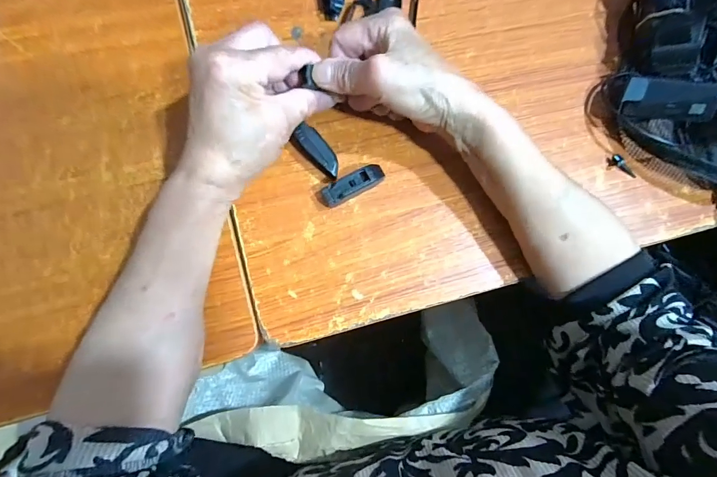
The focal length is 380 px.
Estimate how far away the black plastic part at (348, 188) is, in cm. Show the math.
Endpoints: (320, 200), (382, 170)
Real span ≈ 5.9 cm
Apparent span = √((382 − 320)² + (200 − 170)²) = 69 px
Depth = focal length × real span / apparent span = 380 × 5.9 / 69 = 32.5 cm
